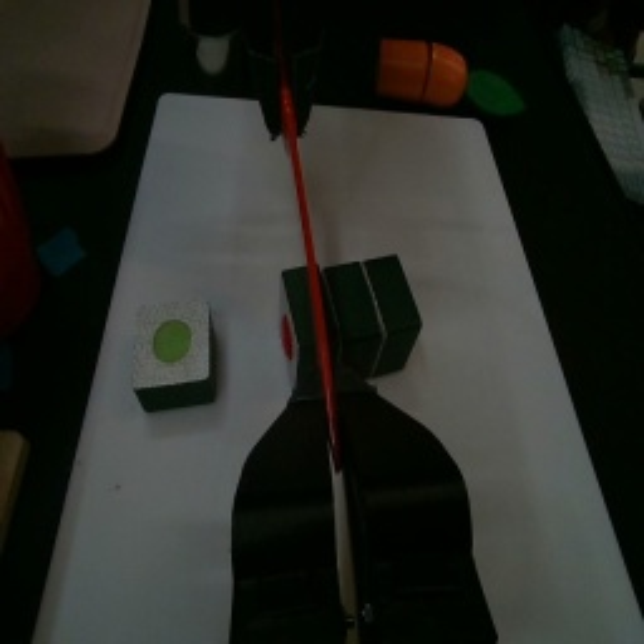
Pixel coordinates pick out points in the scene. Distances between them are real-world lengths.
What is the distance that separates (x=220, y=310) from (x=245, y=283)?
20mm

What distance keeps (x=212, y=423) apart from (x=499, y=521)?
14.5 centimetres

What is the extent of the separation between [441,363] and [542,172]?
173 millimetres

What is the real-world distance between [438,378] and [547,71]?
0.299 m

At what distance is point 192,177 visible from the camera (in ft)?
0.867

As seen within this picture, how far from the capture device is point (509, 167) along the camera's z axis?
302 mm

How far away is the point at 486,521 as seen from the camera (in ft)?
0.612

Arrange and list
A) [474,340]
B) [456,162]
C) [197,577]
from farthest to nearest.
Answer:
1. [456,162]
2. [474,340]
3. [197,577]

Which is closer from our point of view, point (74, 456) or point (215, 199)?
point (74, 456)

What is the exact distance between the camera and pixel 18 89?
0.968 feet

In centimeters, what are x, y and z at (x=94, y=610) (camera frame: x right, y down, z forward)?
(-9.4, 8.7, 15.8)

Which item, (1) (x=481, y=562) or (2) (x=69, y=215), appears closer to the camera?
(1) (x=481, y=562)

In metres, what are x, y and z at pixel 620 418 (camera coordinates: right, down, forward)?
(0.171, 0.039, 0.220)

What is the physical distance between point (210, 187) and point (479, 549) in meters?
0.226

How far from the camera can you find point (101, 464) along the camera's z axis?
182 mm

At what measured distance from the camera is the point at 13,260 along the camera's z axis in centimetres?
19.7

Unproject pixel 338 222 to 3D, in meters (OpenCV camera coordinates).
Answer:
(0.011, -0.053, 0.259)

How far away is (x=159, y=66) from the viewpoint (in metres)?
0.315

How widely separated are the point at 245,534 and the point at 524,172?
0.311 metres

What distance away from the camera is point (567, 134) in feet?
1.076

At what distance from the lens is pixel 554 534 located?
0.187 meters

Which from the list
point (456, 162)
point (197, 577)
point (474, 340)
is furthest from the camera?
point (456, 162)

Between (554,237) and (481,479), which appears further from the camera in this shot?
(554,237)
